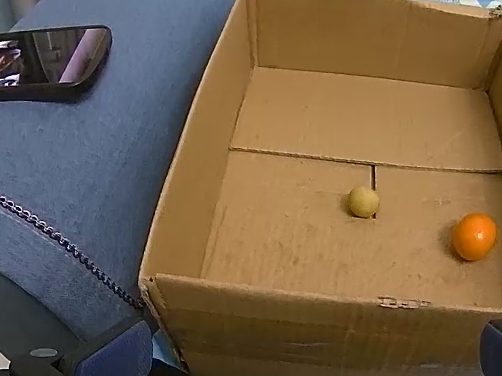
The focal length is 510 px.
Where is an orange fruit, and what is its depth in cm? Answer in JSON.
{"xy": [474, 237], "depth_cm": 38.3}
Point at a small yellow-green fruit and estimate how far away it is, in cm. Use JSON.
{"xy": [362, 201], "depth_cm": 42.5}
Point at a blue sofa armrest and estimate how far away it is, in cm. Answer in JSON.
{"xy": [75, 155], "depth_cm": 30.6}
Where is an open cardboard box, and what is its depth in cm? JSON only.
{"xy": [210, 128], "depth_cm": 40.1}
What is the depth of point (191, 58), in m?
0.435
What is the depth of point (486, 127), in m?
0.504
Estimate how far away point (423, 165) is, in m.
0.472
